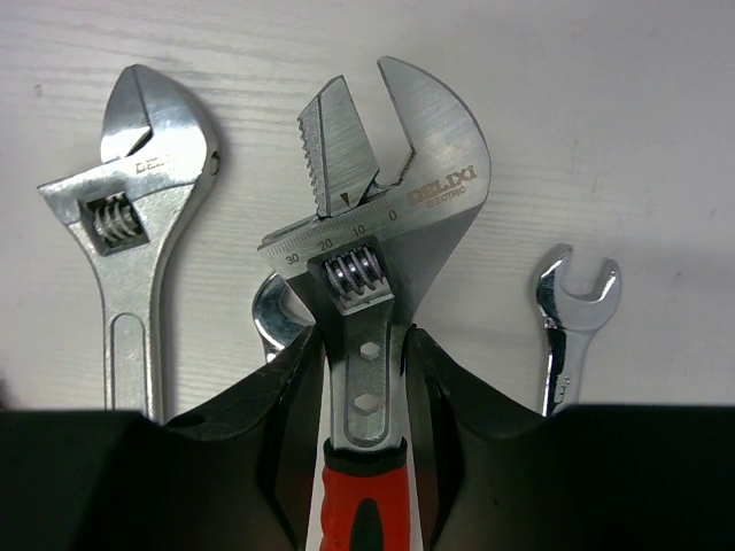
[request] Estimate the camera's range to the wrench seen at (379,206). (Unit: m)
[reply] It's about 0.119 m away.
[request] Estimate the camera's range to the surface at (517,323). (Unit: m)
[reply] It's about 0.177 m away.
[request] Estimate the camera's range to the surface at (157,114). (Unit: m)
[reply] It's about 0.156 m away.
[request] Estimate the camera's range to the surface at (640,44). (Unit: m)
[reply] It's about 0.157 m away.
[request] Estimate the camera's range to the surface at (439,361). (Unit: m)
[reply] It's about 0.105 m away.
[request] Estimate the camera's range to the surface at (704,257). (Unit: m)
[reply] It's about 0.169 m away.
